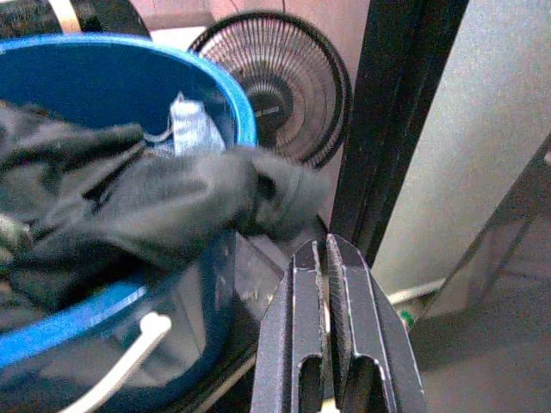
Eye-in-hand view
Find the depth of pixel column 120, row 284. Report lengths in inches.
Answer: 6.1 in
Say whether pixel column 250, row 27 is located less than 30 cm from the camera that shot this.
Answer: nope
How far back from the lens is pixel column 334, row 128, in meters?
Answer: 0.713 m
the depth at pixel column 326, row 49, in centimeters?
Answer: 63.9 cm
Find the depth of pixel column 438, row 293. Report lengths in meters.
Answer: 0.618 m
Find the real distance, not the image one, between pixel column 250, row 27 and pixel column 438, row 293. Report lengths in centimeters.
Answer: 59.0 cm
